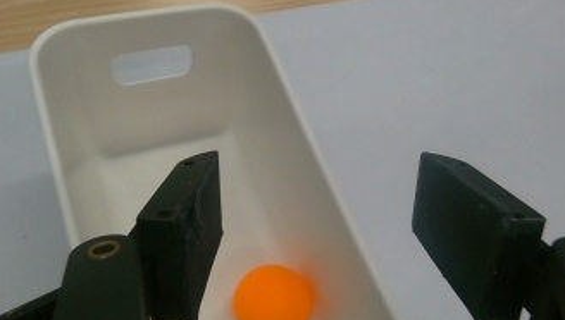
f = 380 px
Quick check: how far is the surface at x=471, y=116 from the surface at x=16, y=88? I need it in inches.
The vector from the surface at x=471, y=116 to the surface at x=16, y=88 has a length of 14 in.
Compared with the surface at x=167, y=160, is the surface at x=550, y=160 closer to the camera? (yes/no)
No.
Estimate depth: the surface at x=471, y=116. I need it in inches.
The surface at x=471, y=116 sits 12 in from the camera.
